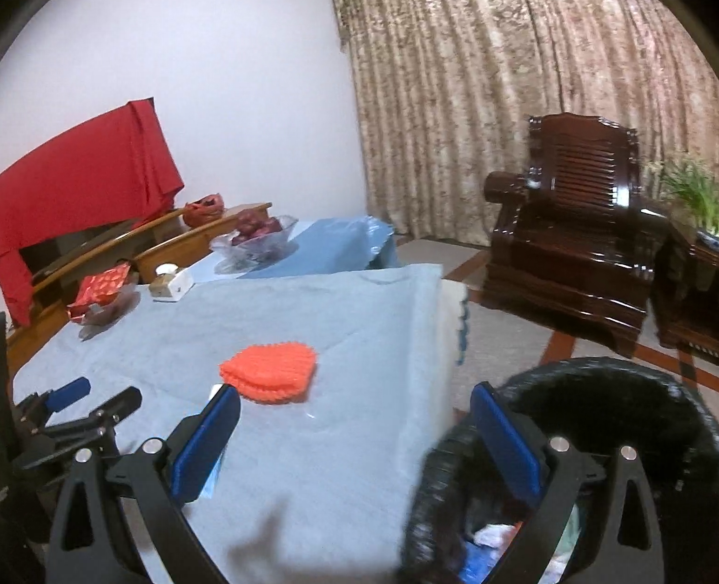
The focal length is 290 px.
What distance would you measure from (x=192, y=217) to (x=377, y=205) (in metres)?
1.70

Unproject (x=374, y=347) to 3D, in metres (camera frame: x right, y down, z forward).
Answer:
(0.018, 0.069, 0.347)

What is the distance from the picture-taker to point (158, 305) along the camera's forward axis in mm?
616

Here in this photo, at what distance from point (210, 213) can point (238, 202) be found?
0.44 metres

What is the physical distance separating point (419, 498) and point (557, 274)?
3.678ft

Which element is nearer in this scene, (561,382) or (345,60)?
(561,382)

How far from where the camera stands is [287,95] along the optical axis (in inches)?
69.49

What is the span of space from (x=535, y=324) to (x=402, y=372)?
1.10m

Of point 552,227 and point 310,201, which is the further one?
point 310,201

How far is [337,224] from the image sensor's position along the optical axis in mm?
991

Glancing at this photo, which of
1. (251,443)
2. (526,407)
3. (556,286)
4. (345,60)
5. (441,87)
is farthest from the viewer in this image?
(345,60)

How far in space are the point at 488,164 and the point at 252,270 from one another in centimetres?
178.0

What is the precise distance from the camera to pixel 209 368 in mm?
357

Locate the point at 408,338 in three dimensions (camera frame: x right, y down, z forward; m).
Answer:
(0.055, 0.052, 0.318)

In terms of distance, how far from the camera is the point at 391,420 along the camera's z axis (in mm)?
233

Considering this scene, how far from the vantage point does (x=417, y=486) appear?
16.5cm

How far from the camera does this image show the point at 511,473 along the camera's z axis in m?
0.07

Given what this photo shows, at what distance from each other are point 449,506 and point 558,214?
5.419 feet

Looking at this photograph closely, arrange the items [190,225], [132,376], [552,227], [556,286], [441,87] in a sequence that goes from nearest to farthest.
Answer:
[132,376] < [556,286] < [552,227] < [190,225] < [441,87]

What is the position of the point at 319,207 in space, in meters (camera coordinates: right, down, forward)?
(-0.320, -0.692, 2.250)

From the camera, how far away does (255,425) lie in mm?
261

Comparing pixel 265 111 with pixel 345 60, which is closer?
pixel 265 111

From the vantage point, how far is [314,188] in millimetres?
2171
